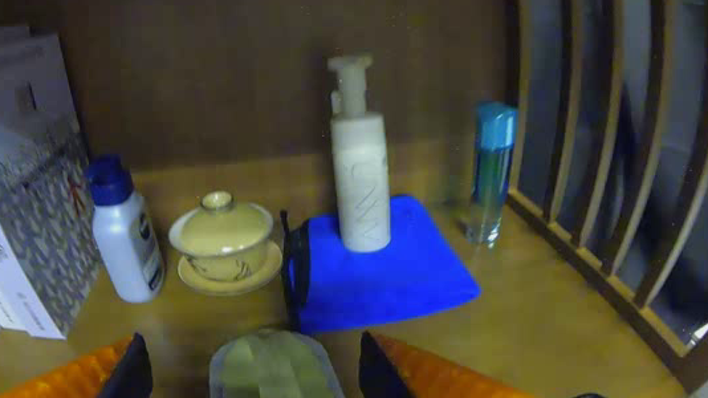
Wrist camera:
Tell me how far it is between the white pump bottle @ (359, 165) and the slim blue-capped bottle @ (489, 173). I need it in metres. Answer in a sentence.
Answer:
The real-world distance between the white pump bottle @ (359, 165) and the slim blue-capped bottle @ (489, 173) is approximately 0.114 metres.
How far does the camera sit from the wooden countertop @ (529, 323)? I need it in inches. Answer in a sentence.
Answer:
The camera is separated from the wooden countertop @ (529, 323) by 11.6 inches.
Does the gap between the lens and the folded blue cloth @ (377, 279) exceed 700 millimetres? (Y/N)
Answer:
N.
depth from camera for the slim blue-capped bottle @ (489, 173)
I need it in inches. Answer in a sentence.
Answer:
Relative to the camera, the slim blue-capped bottle @ (489, 173) sits at a depth of 14.0 inches.
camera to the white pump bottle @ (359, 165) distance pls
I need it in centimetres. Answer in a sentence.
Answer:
In camera coordinates, the white pump bottle @ (359, 165) has a depth of 33.1 centimetres.
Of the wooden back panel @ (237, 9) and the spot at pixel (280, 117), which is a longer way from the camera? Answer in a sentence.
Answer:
Between the wooden back panel @ (237, 9) and the spot at pixel (280, 117), the more distant from the lens is the spot at pixel (280, 117).
